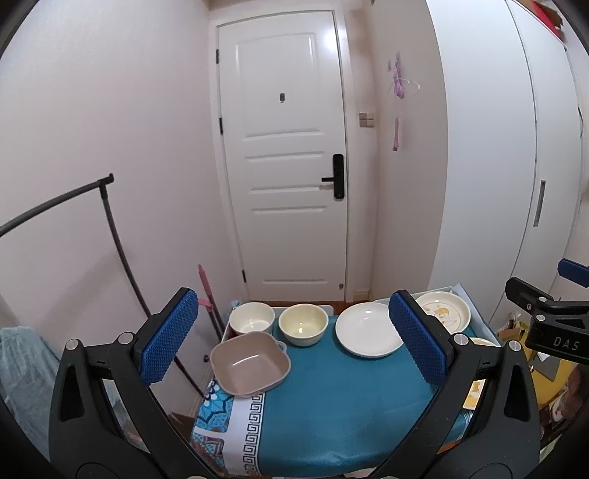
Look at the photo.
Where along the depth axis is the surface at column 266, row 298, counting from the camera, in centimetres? 171.6 centimetres
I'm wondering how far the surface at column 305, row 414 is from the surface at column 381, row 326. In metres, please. 0.318 metres
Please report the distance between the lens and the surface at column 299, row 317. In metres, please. 0.587 metres
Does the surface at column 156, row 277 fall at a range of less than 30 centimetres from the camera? Nope
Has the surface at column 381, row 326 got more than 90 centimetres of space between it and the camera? Nope
